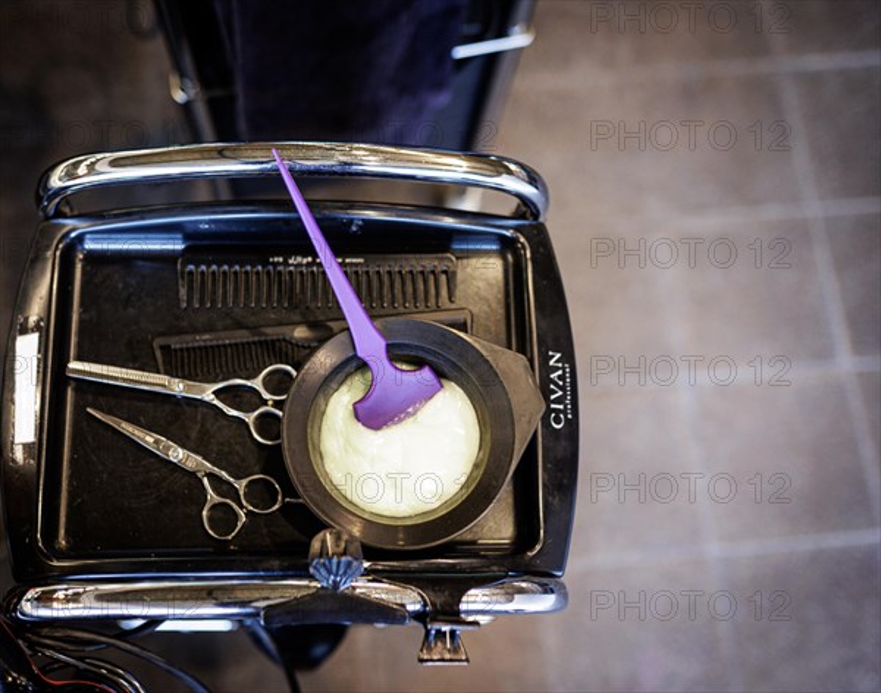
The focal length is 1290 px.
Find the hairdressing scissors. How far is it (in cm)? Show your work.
Position in the image: (200, 388)
Opposite edges: (68, 370), (285, 397)
Size in pixels = √((285 - 68)² + (397 - 370)²) = 219 px
Real size ≈ 13.8 cm
Depth = focal length · real size / size in pixels = 1290 · 13.8 / 219 = 81.3 cm
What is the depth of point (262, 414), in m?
0.818
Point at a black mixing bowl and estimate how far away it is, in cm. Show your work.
Position in the image: (450, 360)
Opposite edges: (288, 469), (538, 389)
Size in pixels = √((538 - 288)² + (469 - 389)²) = 262 px
Real size ≈ 15.9 cm
Depth = focal length · real size / size in pixels = 1290 · 15.9 / 262 = 78.3 cm
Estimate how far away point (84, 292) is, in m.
0.840
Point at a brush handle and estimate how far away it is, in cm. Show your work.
Position in the image: (339, 281)
Opposite edges: (275, 151), (383, 363)
Size in pixels = √((383 - 275)² + (363 - 151)²) = 238 px
Real size ≈ 14.1 cm
Depth = focal length · real size / size in pixels = 1290 · 14.1 / 238 = 76.4 cm
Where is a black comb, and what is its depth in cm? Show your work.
Position in the image: (262, 347)
Opposite edges: (159, 361), (470, 314)
Size in pixels = √((470 - 159)² + (361 - 314)²) = 315 px
Real size ≈ 20.3 cm
Depth = focal length · real size / size in pixels = 1290 · 20.3 / 315 = 83.1 cm
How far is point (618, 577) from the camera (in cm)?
122.6
